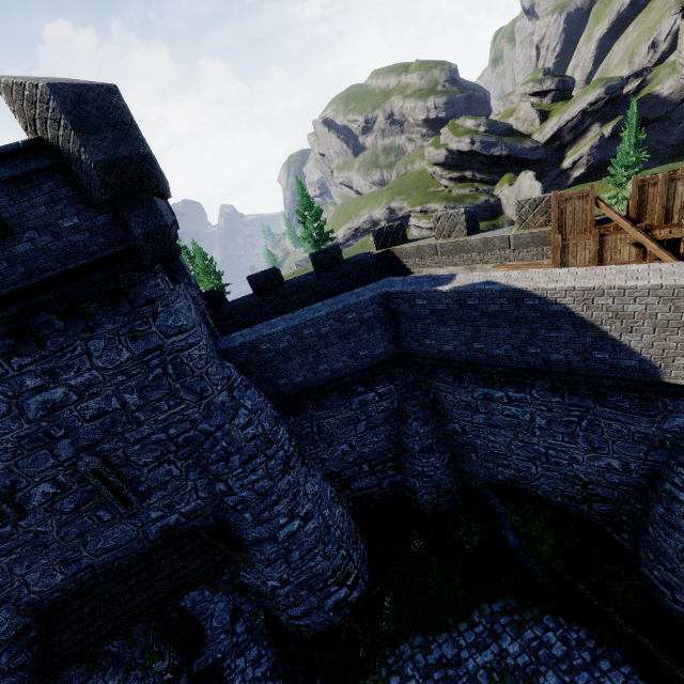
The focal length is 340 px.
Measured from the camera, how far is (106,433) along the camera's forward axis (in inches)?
340

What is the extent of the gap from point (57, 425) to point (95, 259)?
14.0 ft

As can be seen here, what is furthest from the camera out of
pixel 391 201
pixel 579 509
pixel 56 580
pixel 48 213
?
pixel 391 201

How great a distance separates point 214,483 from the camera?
1034 centimetres

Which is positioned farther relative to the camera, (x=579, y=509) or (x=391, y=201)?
(x=391, y=201)

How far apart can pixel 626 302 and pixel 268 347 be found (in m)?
9.64

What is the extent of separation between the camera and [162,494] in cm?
983

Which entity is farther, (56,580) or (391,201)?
(391,201)

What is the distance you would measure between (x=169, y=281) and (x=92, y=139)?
3185 millimetres

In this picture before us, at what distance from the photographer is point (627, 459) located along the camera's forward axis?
1025cm

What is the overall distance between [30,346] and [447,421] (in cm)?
1306

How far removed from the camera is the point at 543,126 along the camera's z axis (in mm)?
55094

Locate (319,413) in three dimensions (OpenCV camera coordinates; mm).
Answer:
(-913, 2823, 13586)

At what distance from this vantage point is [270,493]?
10.6 m

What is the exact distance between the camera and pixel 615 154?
52.9 m

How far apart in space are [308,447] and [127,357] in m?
8.18

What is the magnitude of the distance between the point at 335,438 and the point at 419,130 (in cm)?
8561

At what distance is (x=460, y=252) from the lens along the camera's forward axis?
13234 mm

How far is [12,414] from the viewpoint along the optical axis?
769 cm

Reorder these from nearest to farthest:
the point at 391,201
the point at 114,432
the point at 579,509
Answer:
the point at 114,432 → the point at 579,509 → the point at 391,201

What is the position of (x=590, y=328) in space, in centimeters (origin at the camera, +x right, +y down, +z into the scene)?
(603, -32, 830)

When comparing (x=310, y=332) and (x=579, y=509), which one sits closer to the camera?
(x=310, y=332)

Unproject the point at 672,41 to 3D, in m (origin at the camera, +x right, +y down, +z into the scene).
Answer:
(52.65, -47.89, 54.44)
